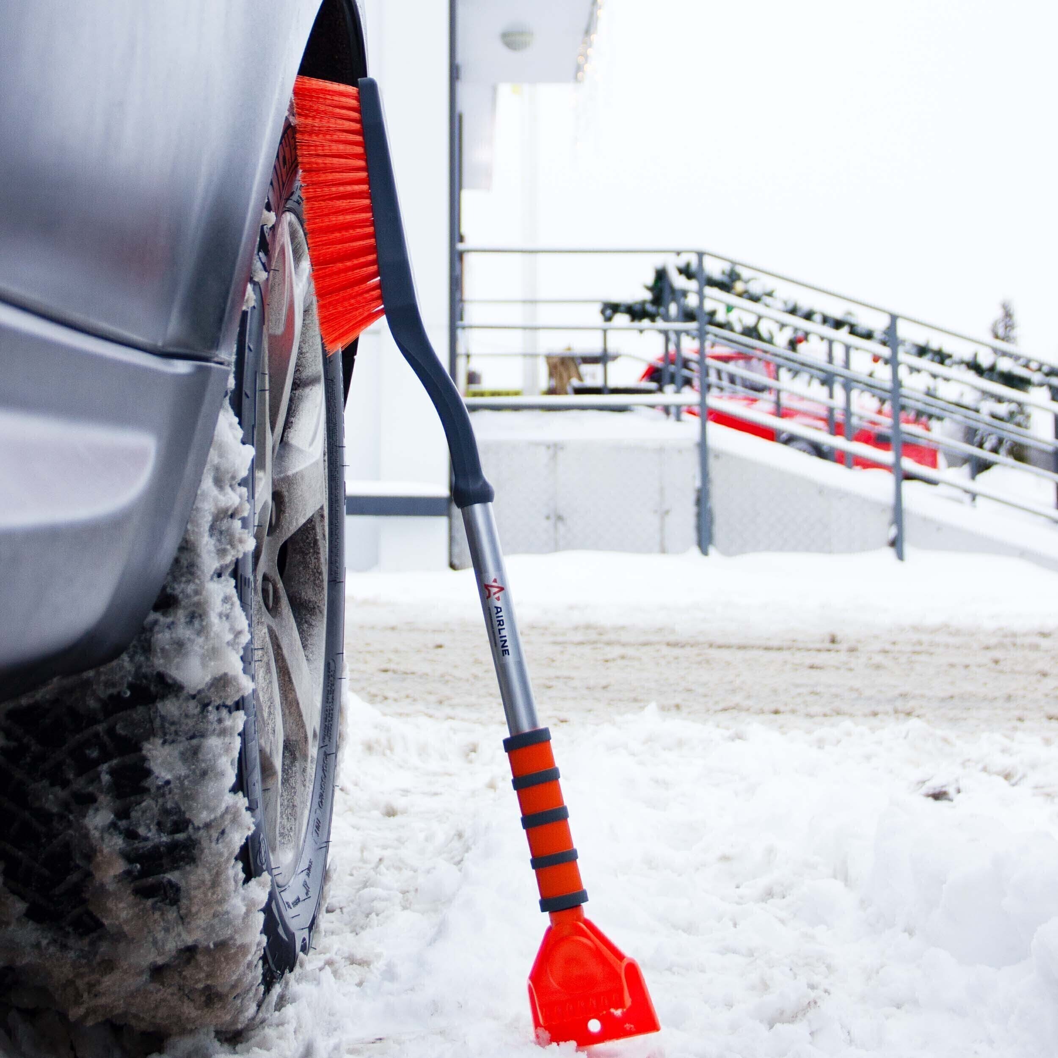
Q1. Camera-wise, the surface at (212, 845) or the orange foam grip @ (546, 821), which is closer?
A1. the surface at (212, 845)

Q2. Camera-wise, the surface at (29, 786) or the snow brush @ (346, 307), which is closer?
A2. the surface at (29, 786)

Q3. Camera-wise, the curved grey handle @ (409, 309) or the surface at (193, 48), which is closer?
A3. the surface at (193, 48)

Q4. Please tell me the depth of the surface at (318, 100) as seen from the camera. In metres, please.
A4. roughly 1.204 metres

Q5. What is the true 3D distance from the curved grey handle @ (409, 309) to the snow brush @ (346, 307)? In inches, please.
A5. roughly 2.9 inches

